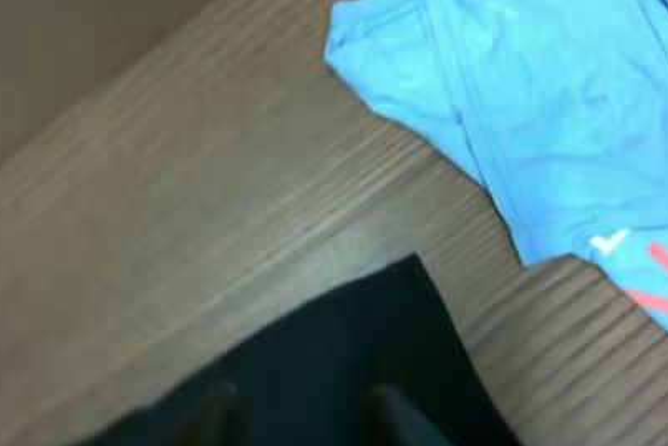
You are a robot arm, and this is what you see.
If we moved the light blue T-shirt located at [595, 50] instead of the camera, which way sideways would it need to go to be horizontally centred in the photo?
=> Left
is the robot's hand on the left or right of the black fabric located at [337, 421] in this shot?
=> Left
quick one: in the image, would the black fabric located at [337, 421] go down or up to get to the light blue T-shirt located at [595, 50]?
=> Up
